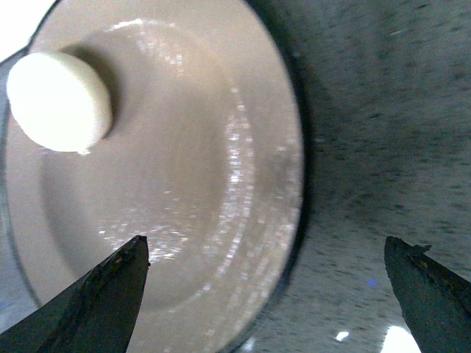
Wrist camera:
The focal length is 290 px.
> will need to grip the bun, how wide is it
Approximately 6.0 centimeters
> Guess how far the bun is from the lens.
Approximately 17.3 centimeters
